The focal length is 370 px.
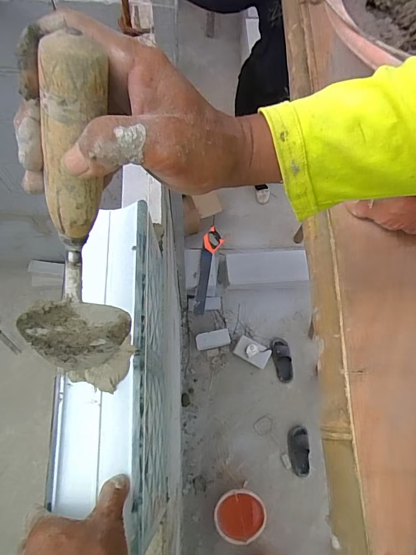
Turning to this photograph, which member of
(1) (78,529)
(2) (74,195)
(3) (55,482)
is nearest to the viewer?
(2) (74,195)

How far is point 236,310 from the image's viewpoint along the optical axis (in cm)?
238.9

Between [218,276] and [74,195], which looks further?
[218,276]

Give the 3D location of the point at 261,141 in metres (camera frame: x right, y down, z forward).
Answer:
(0.033, -0.082, 0.224)

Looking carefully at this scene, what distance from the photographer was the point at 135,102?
7.52 inches

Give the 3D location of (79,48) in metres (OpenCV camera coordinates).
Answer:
(-0.058, -0.104, 0.167)

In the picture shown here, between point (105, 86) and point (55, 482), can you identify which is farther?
point (55, 482)

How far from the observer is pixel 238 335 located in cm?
235.1

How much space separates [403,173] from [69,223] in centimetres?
21.2

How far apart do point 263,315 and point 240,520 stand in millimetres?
1133

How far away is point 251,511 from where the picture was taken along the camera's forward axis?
1822mm

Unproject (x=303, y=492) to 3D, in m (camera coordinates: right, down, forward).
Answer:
(0.536, 1.203, 2.066)

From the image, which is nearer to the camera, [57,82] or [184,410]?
[57,82]

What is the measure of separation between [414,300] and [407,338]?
0.048m

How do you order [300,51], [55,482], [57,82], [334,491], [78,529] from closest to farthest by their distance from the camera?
[57,82]
[78,529]
[55,482]
[334,491]
[300,51]

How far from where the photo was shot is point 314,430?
7.096ft

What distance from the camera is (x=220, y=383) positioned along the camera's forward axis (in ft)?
7.434

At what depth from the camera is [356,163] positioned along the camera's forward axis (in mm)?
230

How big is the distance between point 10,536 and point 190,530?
936 millimetres

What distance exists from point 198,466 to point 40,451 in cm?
92.2

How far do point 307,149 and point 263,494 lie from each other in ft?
7.368

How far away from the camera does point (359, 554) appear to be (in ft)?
1.219

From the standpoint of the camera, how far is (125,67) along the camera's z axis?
18.7cm
